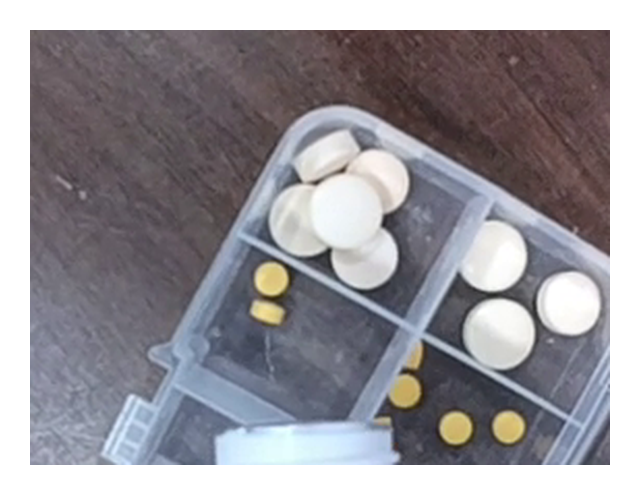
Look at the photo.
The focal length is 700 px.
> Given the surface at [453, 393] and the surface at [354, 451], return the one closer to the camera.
the surface at [354, 451]
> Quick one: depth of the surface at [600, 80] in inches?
about 4.9 in
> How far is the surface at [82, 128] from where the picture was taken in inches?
about 4.9 in
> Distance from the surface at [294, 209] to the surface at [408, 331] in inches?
about 1.1 in
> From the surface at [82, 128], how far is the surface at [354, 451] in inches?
about 3.2 in
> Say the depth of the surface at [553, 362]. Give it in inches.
about 4.8 in
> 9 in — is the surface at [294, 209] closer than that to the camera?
yes
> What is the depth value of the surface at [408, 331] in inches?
about 4.5 in
